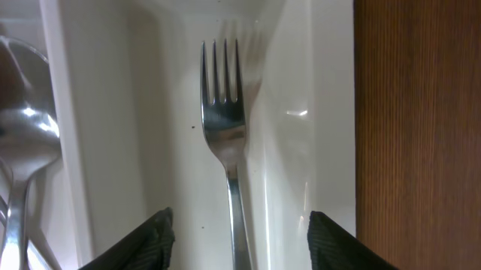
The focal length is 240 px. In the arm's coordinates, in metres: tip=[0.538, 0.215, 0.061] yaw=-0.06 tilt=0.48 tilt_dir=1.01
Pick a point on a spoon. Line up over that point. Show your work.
Spoon: pixel (31, 149)
Going straight down, the gripper lands at: (215, 188)
Error right in the picture ≈ -0.098 m
Error up in the picture ≈ 0.026 m
Picture right, in the arm's axes = (cos(yaw), sin(yaw)) = (cos(-0.06), sin(-0.06)) = (0.998, -0.060)
Picture up, in the arm's axes = (-sin(yaw), cos(yaw)) = (0.060, 0.998)
Move = error right × picture right + error up × picture up = -0.098 × (0.998, -0.060) + 0.026 × (0.060, 0.998) = (-0.096, 0.032) m
New position = tip + move = (0.538, 0.215) + (-0.096, 0.032) = (0.442, 0.247) m
Distance to move = √((-0.096)² + 0.032²) = 0.101 m
Already lined up (within 0.02 m)? 0.101 ≥ 0.02, so no
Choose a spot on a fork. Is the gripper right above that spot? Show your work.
Fork: pixel (222, 112)
Going straight down, the gripper lands at: (215, 188)
Error right in the picture ≈ 0.002 m
Error up in the picture ≈ 0.047 m
Picture right, in the arm's axes = (cos(yaw), sin(yaw)) = (cos(-0.06), sin(-0.06)) = (0.998, -0.060)
Picture up, in the arm's axes = (-sin(yaw), cos(yaw)) = (0.060, 0.998)
Move = error right × picture right + error up × picture up = 0.002 × (0.998, -0.060) + 0.047 × (0.060, 0.998) = (0.005, 0.047) m
New position = tip + move = (0.538, 0.215) + (0.005, 0.047) = (0.543, 0.262) m
Distance to move = √(0.005² + 0.047²) = 0.047 m
Lined up (within 0.02 m)? 0.047 ≥ 0.02, so no
